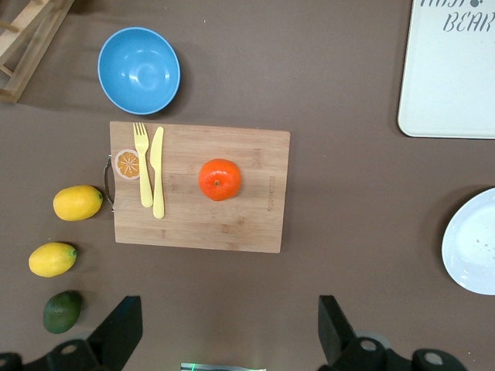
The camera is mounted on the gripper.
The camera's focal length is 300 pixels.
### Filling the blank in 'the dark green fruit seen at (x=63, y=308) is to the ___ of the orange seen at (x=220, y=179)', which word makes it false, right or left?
Right

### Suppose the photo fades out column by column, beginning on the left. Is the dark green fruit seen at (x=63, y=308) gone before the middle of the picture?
Yes

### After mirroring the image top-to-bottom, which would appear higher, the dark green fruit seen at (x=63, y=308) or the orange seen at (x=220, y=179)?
The dark green fruit

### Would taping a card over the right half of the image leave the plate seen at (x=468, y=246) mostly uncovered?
No

